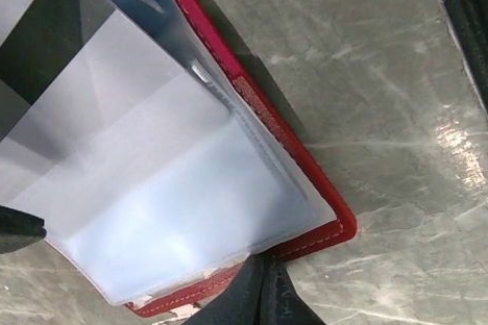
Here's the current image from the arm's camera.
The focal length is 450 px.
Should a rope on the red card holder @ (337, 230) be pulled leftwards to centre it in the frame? yes
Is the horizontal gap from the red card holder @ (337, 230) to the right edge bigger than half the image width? no
